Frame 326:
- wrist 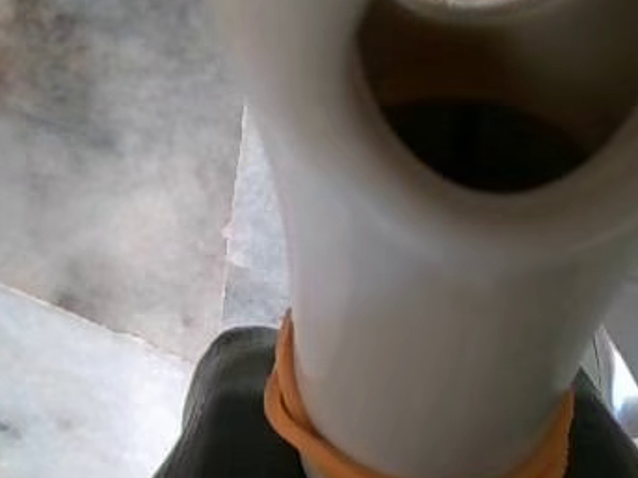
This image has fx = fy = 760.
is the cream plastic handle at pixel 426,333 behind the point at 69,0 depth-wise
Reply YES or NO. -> NO.
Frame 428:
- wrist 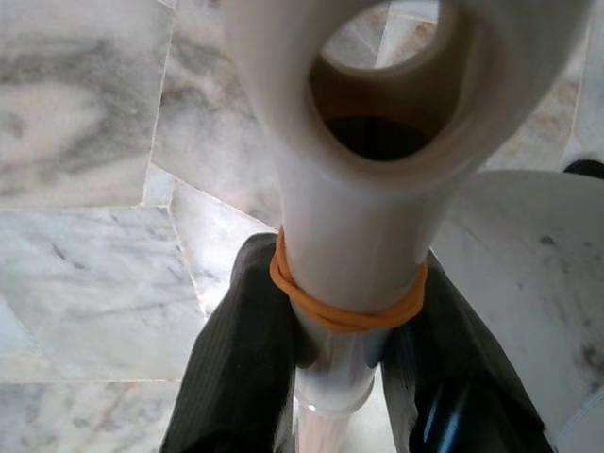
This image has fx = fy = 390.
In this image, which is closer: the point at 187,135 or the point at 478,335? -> The point at 478,335, it seems.
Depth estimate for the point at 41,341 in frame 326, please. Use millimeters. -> Looks like 685 mm.
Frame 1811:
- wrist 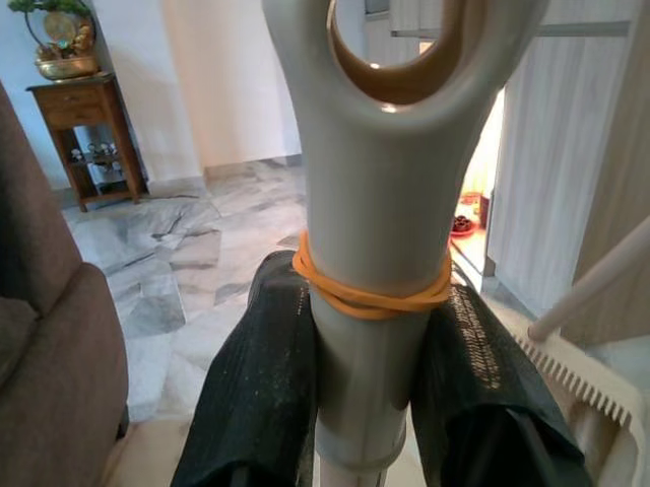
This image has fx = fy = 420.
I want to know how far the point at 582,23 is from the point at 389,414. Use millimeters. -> My estimate is 1061 mm.
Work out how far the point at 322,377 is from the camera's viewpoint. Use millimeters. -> Somewhere near 77 mm.
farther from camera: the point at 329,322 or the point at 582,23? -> The point at 582,23 lies farther out.
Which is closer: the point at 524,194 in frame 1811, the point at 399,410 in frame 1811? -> Closer: the point at 399,410 in frame 1811
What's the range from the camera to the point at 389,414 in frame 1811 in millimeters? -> Somewhere near 81 mm.
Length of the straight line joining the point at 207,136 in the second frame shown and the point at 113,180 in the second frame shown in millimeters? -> Roughly 183 mm in a straight line.
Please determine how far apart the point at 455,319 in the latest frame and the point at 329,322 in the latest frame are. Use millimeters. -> Roughly 21 mm in a straight line.
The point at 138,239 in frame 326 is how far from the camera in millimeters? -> Maybe 667 mm.
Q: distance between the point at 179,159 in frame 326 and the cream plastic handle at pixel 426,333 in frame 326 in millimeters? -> Best guess: 616 mm.
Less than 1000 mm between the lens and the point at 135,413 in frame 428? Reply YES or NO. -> YES.
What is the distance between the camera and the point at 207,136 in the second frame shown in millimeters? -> Somewhere near 633 mm.
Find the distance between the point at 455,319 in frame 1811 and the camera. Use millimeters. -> 68 mm or so.
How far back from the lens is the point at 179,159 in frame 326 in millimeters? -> 657 mm, roughly.
